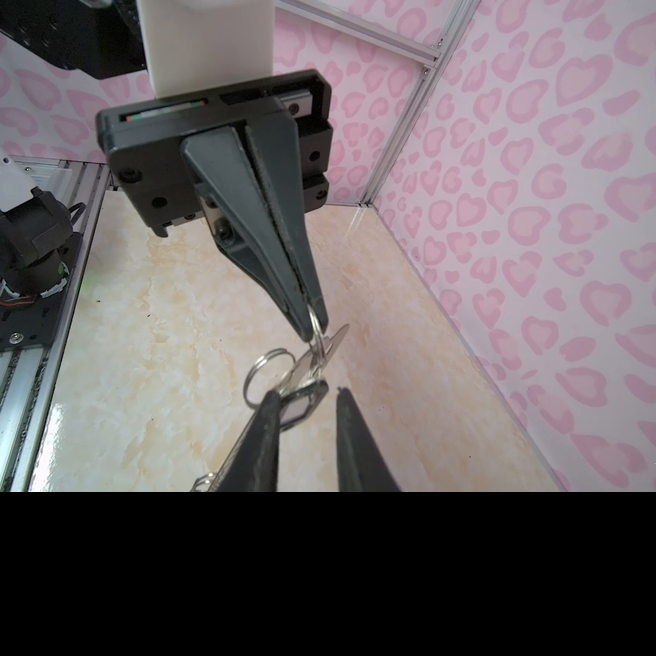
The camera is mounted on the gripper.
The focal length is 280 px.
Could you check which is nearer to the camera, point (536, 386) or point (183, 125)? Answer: point (183, 125)
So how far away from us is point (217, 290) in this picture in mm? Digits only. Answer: 490
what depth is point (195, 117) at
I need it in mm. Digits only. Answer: 105
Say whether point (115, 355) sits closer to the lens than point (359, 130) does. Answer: Yes
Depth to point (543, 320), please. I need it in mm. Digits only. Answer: 535
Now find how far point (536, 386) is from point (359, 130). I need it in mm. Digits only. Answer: 669
